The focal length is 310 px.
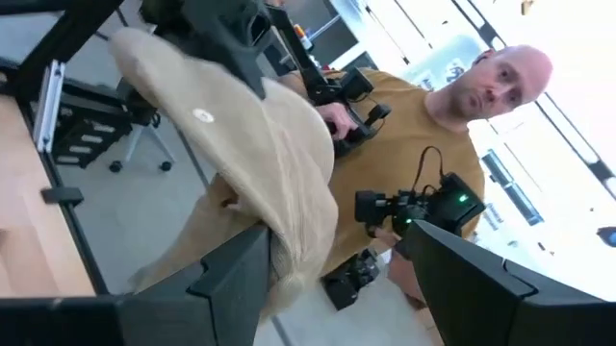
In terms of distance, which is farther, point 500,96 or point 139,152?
point 139,152

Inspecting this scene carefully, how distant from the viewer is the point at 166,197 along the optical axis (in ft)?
6.146

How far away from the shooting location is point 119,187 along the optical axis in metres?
1.622

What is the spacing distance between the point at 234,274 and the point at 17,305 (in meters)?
0.038

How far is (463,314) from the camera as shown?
75 mm

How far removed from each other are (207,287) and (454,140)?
0.776 metres

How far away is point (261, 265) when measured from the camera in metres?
0.090

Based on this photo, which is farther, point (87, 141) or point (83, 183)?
point (83, 183)

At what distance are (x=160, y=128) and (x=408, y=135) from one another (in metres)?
2.013

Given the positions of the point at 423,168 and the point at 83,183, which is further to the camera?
the point at 83,183

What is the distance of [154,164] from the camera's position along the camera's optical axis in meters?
1.953

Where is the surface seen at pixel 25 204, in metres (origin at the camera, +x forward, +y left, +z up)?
(0.455, 0.420, -0.041)

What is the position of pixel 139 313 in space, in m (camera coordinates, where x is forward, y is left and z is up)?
(0.039, 0.021, -0.017)

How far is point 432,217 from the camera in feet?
1.510

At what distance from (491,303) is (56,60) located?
681 millimetres

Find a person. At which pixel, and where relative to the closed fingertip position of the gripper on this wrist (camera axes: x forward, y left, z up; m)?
(423, 125), offset (0.629, -0.257, 0.140)

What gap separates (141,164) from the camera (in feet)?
6.103

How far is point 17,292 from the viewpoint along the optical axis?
0.390 meters
